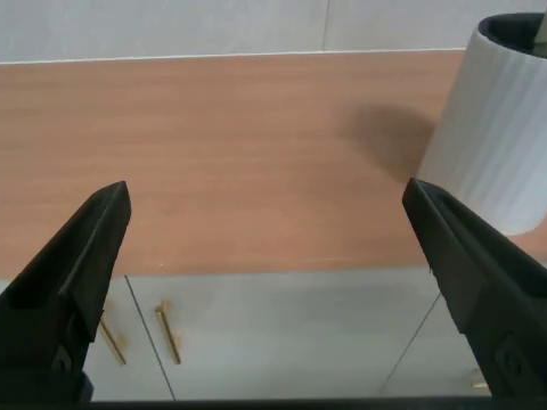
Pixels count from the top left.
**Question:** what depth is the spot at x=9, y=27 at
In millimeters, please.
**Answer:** Around 716 millimeters.

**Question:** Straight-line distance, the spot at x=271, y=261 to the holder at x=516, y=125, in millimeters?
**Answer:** Around 272 millimeters.

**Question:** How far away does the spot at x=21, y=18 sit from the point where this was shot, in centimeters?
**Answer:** Around 70.8 centimeters.

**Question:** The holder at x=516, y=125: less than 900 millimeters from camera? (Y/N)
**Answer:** Y.

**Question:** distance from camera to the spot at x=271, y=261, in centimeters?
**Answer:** Around 40.6 centimeters.

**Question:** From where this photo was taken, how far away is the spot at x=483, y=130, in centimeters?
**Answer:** Around 38.9 centimeters.

